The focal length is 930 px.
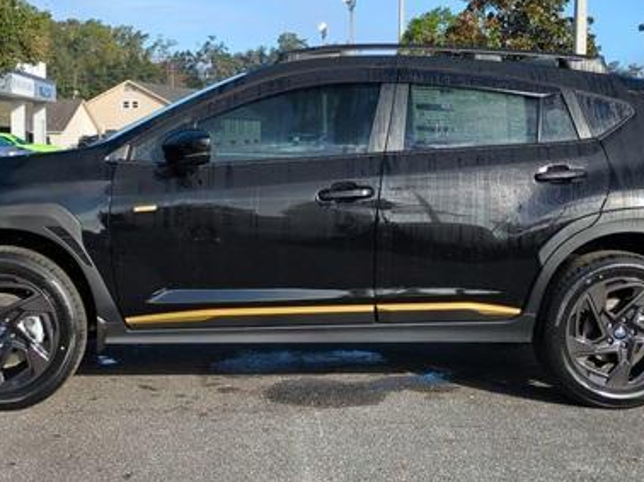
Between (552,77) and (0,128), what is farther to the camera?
(0,128)

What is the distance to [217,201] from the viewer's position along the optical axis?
4749mm

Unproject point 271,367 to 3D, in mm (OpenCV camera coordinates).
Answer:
(-313, 781, 5767)

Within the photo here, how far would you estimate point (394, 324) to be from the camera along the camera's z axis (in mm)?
4920

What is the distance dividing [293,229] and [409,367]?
1485mm

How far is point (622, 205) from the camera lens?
4904 millimetres

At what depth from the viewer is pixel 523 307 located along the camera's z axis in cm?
496

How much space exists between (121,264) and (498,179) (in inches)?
78.4

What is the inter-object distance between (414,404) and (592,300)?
3.54 feet

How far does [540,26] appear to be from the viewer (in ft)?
64.7

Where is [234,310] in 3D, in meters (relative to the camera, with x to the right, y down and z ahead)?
(-0.45, 0.36, 4.80)

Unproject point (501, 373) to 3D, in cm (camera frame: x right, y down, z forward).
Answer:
(109, 81, 570)

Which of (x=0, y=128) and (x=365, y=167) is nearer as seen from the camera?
(x=365, y=167)

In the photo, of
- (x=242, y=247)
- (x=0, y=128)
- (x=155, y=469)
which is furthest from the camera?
(x=0, y=128)

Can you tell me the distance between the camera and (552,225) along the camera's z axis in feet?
16.0

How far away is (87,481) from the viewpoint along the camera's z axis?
12.8 feet

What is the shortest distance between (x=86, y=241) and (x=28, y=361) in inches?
27.5

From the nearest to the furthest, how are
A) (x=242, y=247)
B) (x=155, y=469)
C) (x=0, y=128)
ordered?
1. (x=155, y=469)
2. (x=242, y=247)
3. (x=0, y=128)

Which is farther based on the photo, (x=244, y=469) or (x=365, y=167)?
(x=365, y=167)

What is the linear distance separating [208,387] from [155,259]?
94cm

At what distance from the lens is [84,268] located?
15.6 feet

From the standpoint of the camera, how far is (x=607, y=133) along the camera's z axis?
5.03 m

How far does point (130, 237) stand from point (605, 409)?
2.66m
